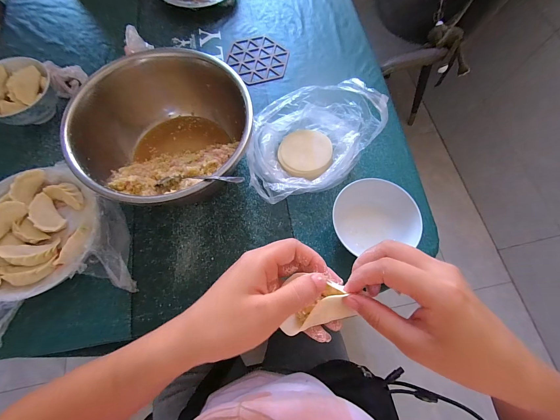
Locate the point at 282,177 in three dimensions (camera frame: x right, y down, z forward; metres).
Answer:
(0.004, -0.053, 0.416)

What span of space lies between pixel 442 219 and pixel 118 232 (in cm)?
143.2

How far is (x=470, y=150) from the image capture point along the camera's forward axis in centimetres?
120.6

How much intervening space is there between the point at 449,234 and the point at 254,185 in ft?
4.161

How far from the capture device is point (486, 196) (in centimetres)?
115.8

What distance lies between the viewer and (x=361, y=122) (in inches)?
16.77

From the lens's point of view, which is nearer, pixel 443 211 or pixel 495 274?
pixel 495 274

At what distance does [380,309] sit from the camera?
19.1cm

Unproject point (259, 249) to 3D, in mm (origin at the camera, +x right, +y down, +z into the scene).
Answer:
(-16, 31, 199)

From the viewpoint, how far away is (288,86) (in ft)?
1.722

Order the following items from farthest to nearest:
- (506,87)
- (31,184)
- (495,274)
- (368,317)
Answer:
(495,274) > (506,87) > (31,184) > (368,317)

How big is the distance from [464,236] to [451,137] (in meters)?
0.490

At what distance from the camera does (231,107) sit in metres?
0.460

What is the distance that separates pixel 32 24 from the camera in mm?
569

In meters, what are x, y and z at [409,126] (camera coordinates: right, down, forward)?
(0.718, -0.460, 1.425)

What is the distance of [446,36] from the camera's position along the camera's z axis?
83.7cm

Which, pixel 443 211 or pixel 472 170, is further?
pixel 443 211

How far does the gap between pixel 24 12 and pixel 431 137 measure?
62.33 inches

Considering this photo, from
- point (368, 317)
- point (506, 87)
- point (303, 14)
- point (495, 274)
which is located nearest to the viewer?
point (368, 317)

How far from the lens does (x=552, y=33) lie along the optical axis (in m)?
0.833

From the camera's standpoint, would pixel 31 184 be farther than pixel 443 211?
No

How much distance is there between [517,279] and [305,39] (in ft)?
4.206

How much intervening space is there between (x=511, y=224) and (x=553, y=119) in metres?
0.417
